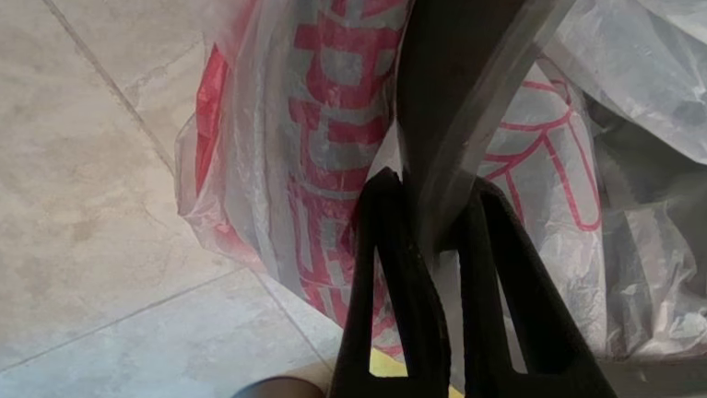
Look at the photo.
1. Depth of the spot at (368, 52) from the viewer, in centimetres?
10.8 cm.
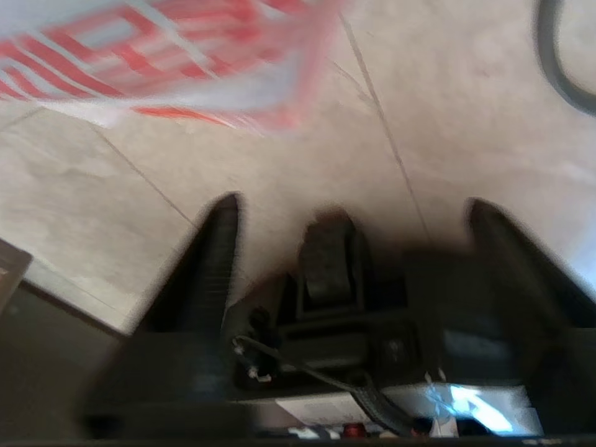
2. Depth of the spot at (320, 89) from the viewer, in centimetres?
41.7 cm.
